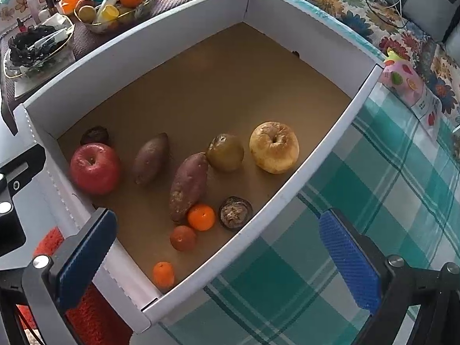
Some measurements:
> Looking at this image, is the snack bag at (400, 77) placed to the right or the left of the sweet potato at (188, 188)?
right
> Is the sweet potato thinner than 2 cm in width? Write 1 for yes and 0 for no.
0
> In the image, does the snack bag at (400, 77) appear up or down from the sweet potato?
up
